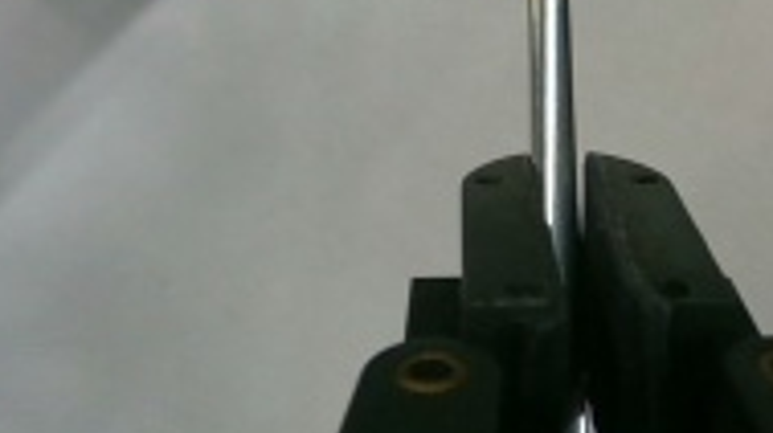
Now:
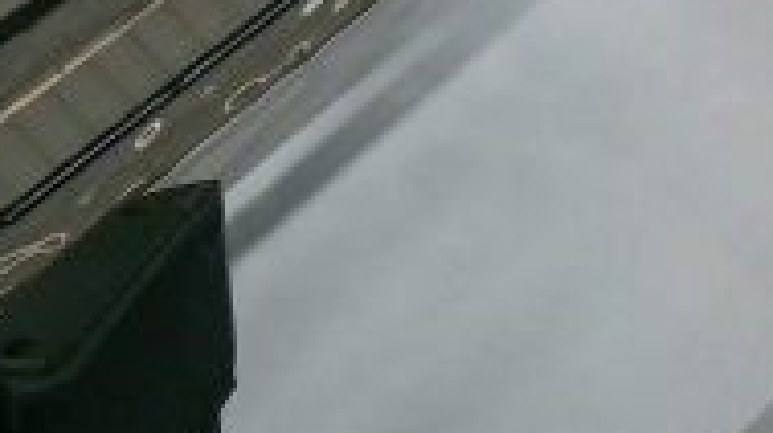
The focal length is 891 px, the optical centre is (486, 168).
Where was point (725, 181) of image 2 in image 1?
[232, 387]
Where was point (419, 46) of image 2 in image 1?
out of view
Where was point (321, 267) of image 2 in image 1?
out of view
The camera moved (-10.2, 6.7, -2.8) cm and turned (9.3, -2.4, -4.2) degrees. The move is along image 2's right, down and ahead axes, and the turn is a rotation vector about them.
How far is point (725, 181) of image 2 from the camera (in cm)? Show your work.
In image 1: (232, 387)
Lens distortion: small
With the camera's turn undone = (232, 387) rotated by (-9.3, 2.4, 4.2) degrees = (238, 525)
Disparity in x = 238 − 725 = -487 px
Pixels from centre = 238 − 486 = -248 px
Depth = (focal length × move right − pixels from centre × move ahead) ÷ disparity = (891 × (-10.2) − (-248) × (-2.8)) ÷ (-487) = (-9088.2 − 694.4) ÷ (-487) = -9782.6 ÷ (-487) = 20.1 cm
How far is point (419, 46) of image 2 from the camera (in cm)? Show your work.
In image 1: out of view, so can't triangulate
Depth by eye ≈ 20.4 cm
